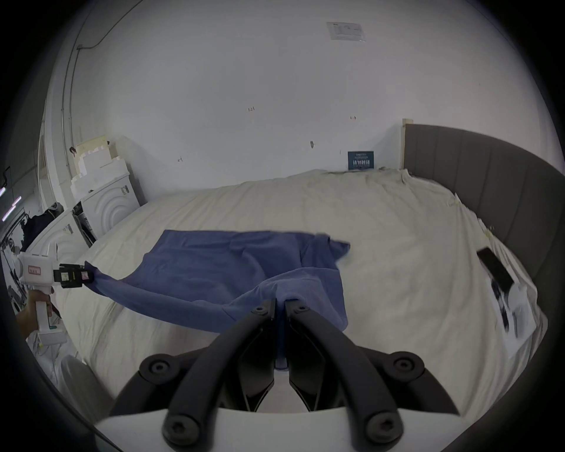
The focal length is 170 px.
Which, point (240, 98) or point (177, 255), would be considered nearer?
point (177, 255)

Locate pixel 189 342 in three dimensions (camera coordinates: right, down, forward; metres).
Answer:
(-0.167, 0.207, 0.223)

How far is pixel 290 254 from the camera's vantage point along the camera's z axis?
1.186ft

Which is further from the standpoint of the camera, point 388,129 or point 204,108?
point 204,108

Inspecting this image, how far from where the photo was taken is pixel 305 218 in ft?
1.673

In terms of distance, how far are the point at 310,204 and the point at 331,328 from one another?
0.535m

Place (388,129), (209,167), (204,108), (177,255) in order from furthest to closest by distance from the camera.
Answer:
(209,167), (204,108), (388,129), (177,255)

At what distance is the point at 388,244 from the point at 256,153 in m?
0.944

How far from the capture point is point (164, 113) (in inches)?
34.40

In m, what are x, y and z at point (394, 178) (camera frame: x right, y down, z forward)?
(0.550, -0.236, 0.687)

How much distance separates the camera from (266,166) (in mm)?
1055

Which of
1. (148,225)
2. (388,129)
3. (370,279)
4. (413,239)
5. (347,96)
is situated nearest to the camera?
(370,279)

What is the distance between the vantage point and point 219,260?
391mm

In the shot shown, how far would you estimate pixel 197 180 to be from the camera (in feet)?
3.795

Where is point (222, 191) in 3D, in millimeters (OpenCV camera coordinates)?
(-356, -205, 931)

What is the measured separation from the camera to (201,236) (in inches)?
19.72

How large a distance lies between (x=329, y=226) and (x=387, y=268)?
198mm

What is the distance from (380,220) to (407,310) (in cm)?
27.6

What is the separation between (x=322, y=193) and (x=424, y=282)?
0.496 meters

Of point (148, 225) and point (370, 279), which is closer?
point (370, 279)

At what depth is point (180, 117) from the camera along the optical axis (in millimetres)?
898

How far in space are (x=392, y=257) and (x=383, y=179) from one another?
0.553m

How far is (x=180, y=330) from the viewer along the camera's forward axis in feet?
0.791
